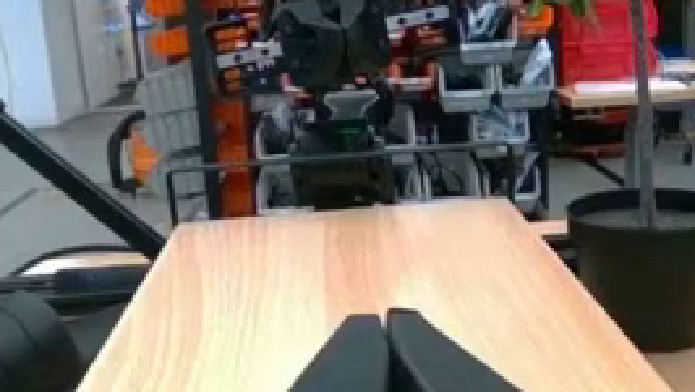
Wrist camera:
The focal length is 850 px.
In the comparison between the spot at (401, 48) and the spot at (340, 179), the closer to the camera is the spot at (340, 179).
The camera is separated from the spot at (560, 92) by 7.2 ft.
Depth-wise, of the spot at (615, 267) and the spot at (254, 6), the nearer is the spot at (615, 267).
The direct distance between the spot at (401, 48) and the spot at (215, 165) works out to 2.1 ft.
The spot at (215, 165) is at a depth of 8.1 ft.
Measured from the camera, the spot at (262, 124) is 7.7 ft away.
